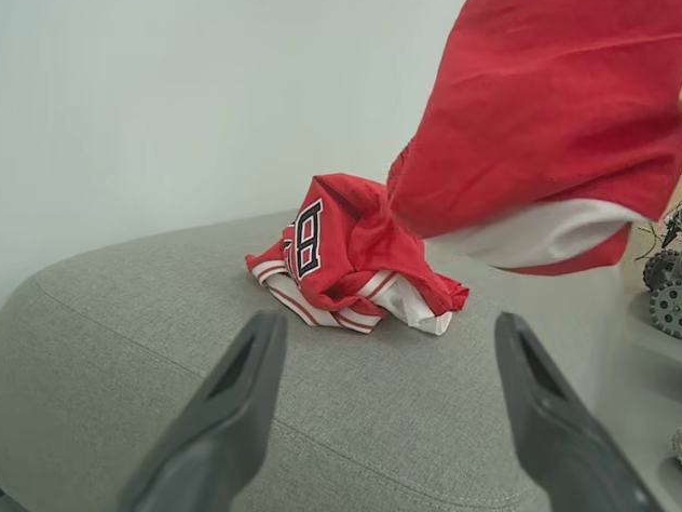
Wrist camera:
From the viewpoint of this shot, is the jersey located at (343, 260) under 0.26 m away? No
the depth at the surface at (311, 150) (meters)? Roughly 0.923 m
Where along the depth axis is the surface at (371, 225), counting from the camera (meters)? Roughly 0.472 m
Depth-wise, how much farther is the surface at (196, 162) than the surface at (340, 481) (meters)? Roughly 0.382 m
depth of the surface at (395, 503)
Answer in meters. Roughly 0.334 m
